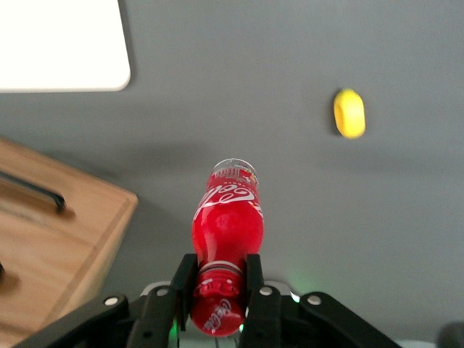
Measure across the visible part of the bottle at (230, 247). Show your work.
True size ~ 4.0 cm
Edges: (194, 247), (259, 248)
Size in pixels = sqrt((259 - 194)**2 + (248 - 247)**2) = 65 px
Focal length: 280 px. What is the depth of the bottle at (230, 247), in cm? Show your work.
Depth = focal length * true size / size in pixels = 280 * 4.0 / 65 = 17.2 cm
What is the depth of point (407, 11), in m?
0.43
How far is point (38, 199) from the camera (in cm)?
45.4
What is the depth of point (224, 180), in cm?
22.1
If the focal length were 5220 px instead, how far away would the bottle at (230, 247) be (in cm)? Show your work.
Depth = focal length * true size / size in pixels = 5220 * 4.0 / 65 = 321.2 cm
